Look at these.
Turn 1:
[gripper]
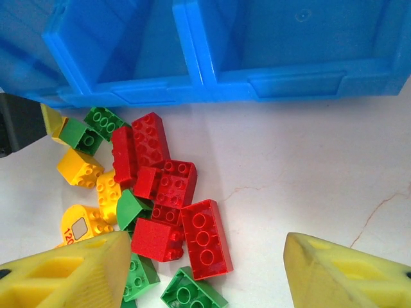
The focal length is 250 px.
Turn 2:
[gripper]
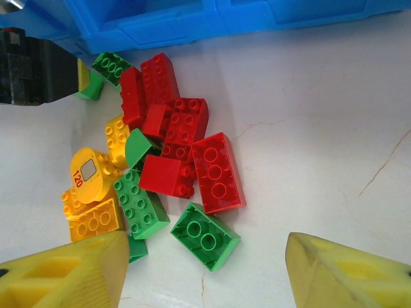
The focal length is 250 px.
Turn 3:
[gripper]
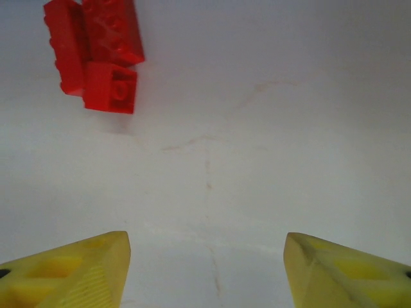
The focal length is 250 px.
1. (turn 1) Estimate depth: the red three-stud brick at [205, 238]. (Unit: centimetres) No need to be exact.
23 centimetres.
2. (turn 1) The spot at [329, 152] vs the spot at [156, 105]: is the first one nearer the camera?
Yes.
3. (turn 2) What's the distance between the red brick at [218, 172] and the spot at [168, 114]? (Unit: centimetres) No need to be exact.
8 centimetres.
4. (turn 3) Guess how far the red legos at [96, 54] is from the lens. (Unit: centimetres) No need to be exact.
17 centimetres.
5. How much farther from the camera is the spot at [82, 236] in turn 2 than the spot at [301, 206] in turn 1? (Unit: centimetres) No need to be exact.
4 centimetres.
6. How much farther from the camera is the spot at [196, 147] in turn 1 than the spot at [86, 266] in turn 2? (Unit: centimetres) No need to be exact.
21 centimetres.
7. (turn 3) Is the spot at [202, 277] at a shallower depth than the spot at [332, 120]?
No.
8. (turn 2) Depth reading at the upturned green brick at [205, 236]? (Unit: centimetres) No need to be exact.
20 centimetres.
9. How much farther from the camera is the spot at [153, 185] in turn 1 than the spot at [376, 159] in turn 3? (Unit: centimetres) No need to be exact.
10 centimetres.
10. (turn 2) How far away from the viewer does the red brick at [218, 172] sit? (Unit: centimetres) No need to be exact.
21 centimetres.
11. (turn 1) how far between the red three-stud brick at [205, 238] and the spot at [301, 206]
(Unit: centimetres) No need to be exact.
9 centimetres.
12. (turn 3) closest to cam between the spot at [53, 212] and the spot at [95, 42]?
The spot at [95, 42].
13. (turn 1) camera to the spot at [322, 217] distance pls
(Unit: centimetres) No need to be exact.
21 centimetres.
